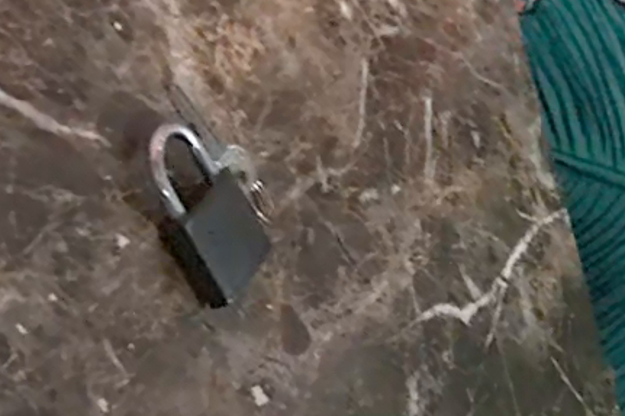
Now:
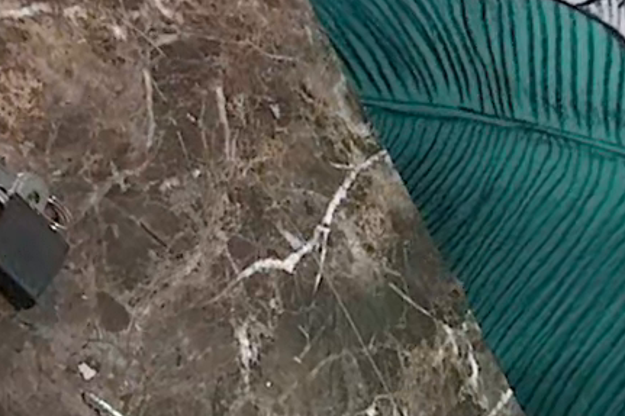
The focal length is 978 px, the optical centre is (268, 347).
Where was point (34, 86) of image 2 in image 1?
[256, 47]
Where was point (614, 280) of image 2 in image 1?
out of view
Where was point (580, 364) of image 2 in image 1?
out of view
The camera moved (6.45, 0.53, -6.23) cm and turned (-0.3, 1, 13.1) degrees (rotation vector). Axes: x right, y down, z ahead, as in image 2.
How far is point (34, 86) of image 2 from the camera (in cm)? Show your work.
Same point in image 1: (256, 47)
Lens distortion: small, but non-square pixels can throw off triangulation
Depth: about 40.3 cm
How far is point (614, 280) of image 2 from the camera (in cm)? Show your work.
Same point in image 1: out of view, so can't triangulate
Depth: about 66.3 cm
